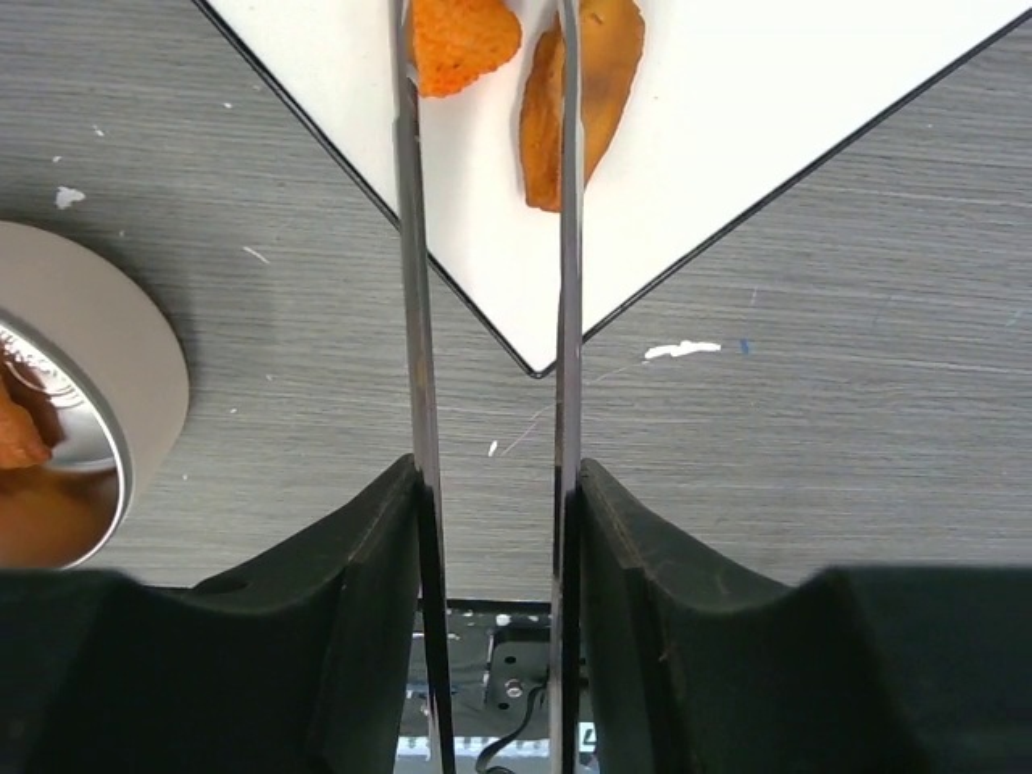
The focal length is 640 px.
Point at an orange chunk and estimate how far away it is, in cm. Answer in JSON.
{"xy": [460, 41], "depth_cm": 18.0}
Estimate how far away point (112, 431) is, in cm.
19.2
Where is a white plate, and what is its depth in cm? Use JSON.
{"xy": [774, 97], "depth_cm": 20.1}
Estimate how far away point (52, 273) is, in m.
0.20
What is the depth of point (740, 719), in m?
0.05
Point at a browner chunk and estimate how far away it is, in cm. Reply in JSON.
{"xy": [603, 73], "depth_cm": 18.6}
